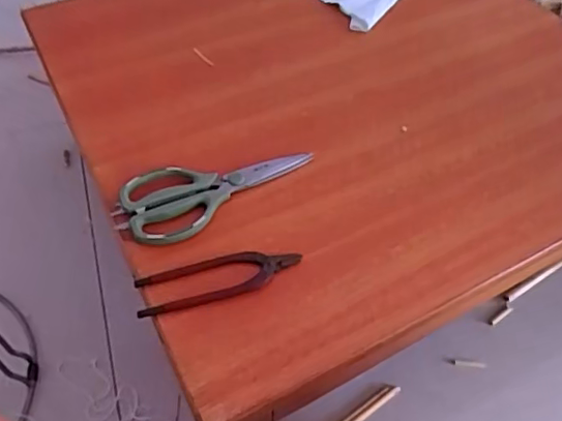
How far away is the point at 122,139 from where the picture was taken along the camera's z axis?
70.0 cm

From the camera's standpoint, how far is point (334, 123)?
70.8 centimetres

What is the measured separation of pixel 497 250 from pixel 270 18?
51.7 cm

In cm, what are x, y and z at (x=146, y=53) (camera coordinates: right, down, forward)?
(-18.0, -21.2, 80.2)

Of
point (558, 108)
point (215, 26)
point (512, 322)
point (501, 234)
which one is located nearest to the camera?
point (501, 234)

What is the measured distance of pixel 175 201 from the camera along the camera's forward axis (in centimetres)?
62.4

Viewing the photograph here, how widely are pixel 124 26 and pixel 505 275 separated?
2.027 ft

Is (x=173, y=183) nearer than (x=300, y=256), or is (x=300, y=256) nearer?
(x=300, y=256)

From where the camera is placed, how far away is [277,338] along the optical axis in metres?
0.54

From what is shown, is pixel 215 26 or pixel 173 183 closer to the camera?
pixel 173 183

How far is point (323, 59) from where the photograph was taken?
2.678ft

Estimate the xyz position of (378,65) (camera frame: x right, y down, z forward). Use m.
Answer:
(0.132, -0.196, 0.778)

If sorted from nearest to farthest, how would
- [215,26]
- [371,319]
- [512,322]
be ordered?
[371,319] < [512,322] < [215,26]

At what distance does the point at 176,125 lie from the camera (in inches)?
28.13

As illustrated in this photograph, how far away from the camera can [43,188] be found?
3.428 feet

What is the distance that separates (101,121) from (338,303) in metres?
0.37

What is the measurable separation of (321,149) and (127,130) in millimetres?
231

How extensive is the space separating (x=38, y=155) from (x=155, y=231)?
569mm

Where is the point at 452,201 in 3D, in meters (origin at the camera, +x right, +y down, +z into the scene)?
(0.190, -0.010, 0.631)

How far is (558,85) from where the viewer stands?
0.73 m

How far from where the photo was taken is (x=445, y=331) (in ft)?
2.52

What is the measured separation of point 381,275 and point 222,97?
1.066 feet

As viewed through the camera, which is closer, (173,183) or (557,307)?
(173,183)
